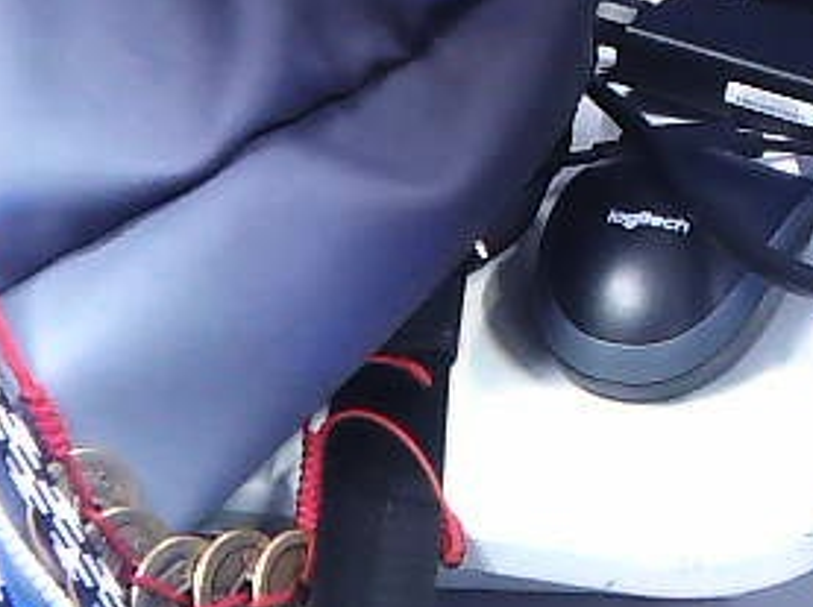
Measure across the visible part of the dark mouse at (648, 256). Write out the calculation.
Actual span ≈ 5.5 cm
Endpoints: (557, 205), (751, 314)
Span in pixels = √((751 - 557)² + (314 - 205)²) = 223 px
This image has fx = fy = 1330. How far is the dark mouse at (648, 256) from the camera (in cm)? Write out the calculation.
Distance from the camera = focal length × actual span / span in pixels = 1330 × 5.5 / 223 = 32.8 cm
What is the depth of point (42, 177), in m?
0.27
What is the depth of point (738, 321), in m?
0.31
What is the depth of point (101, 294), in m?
0.26
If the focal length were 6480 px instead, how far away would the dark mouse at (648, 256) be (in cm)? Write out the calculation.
Distance from the camera = focal length × actual span / span in pixels = 6480 × 5.5 / 223 = 159.8 cm
